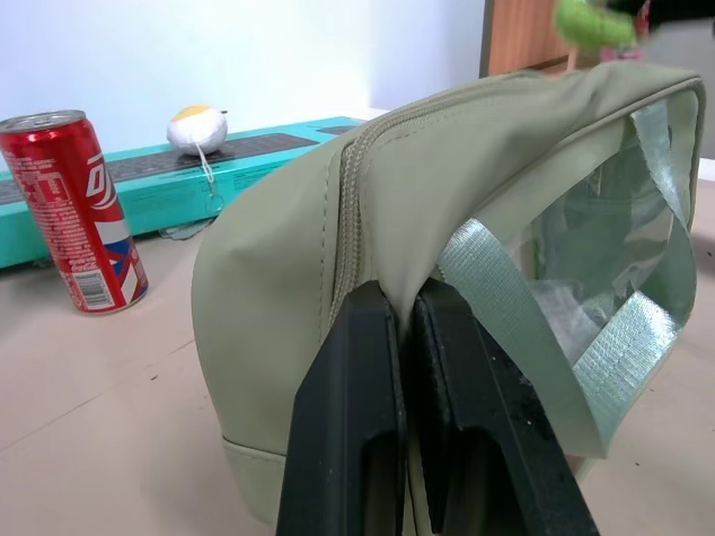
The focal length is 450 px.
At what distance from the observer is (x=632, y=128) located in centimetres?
16.4

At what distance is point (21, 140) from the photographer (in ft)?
0.878

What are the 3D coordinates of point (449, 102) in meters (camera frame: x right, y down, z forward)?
(0.025, -0.045, 0.122)

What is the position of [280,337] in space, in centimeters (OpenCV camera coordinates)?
(-2.0, 1.8, 11.6)

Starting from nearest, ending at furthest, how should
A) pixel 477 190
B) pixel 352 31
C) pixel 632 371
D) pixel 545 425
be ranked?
pixel 545 425
pixel 477 190
pixel 632 371
pixel 352 31

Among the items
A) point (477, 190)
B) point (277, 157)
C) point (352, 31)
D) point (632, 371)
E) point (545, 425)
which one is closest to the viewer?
point (545, 425)

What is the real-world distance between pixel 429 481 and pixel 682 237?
16.7 cm

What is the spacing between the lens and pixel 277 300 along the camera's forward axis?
11.3 cm

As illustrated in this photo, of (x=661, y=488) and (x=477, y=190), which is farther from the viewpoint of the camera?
(x=661, y=488)

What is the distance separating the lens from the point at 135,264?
0.335 metres

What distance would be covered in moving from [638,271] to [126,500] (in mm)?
238

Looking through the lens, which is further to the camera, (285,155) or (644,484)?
(285,155)

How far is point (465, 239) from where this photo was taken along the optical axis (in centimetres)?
10.7

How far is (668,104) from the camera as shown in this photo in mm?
174

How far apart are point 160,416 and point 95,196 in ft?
0.518

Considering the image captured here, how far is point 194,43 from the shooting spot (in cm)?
62.3

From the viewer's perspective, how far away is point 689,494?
0.609 ft

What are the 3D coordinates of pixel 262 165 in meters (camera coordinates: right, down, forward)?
(-0.095, -0.103, 0.446)

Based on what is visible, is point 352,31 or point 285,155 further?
point 352,31

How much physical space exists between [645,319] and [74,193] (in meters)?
0.326

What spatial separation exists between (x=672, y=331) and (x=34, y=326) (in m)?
0.389

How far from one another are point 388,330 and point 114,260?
0.301m

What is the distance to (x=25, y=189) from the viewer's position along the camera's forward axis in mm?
281
